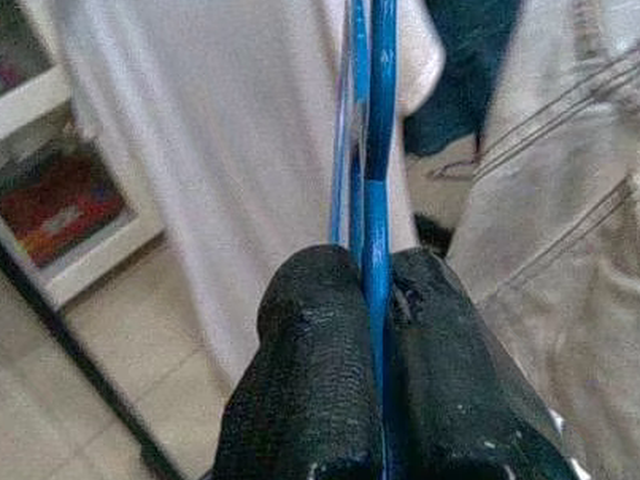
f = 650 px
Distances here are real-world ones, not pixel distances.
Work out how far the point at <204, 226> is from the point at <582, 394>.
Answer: 54.0 cm.
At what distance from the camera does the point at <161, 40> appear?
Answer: 63.9 cm.
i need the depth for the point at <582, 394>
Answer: 33.9 cm.
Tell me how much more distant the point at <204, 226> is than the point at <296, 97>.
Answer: 12.5 cm.
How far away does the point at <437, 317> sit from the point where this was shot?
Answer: 7.7 cm.
